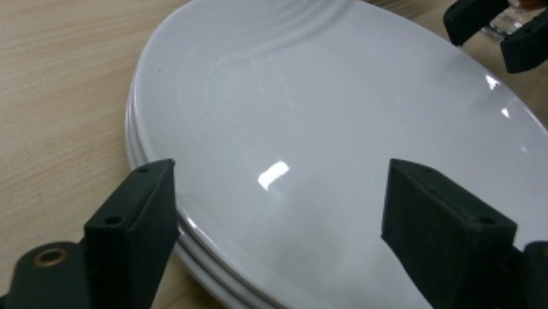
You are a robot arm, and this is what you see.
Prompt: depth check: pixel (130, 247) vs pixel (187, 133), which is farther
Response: Pixel (187, 133).

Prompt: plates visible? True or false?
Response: True.

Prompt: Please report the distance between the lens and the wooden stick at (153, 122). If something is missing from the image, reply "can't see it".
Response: can't see it

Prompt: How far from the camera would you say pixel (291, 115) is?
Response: ~17.4 cm.

